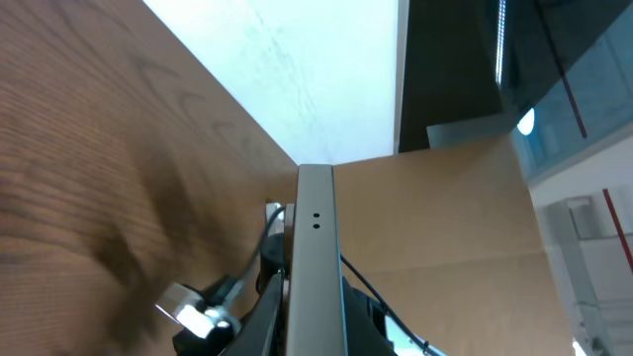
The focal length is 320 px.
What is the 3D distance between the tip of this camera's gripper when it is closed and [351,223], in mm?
1090

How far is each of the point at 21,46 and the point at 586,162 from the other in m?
3.743

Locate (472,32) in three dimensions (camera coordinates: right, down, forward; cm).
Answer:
(31.0, -29.6, 64.5)

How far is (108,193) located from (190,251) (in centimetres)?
16.1

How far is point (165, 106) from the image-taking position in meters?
0.461

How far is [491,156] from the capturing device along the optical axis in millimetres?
1121

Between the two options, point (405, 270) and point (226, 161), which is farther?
point (405, 270)

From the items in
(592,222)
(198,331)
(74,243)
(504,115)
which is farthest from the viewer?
(592,222)

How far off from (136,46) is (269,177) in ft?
1.622

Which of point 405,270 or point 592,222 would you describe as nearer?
point 405,270

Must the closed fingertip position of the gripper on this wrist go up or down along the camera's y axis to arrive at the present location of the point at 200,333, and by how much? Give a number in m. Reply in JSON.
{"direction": "down", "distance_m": 0.096}

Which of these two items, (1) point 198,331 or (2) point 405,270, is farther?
(2) point 405,270

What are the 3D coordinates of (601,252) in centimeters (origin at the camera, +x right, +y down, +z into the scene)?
(266.7, 69.9, 299.9)

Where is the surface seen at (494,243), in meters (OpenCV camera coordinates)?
(0.569, 0.212, 1.039)

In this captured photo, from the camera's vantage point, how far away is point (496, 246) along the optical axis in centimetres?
103.6

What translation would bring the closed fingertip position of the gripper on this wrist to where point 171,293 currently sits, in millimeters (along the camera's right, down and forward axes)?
(-127, 66, 182)

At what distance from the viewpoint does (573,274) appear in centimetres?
331.7

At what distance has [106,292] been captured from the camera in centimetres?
31.6

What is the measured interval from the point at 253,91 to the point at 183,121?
0.237 meters

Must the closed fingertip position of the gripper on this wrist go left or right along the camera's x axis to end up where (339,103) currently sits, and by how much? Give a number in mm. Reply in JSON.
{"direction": "right", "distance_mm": 52}

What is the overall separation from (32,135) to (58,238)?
0.090m

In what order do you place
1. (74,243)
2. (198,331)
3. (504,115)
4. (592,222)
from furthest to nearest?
(592,222) > (504,115) > (74,243) > (198,331)

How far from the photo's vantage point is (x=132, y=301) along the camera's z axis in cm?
34.6

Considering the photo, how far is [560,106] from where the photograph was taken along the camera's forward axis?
10.962 ft

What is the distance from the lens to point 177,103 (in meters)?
0.494

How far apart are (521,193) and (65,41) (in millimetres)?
1209

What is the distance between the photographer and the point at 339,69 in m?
0.662
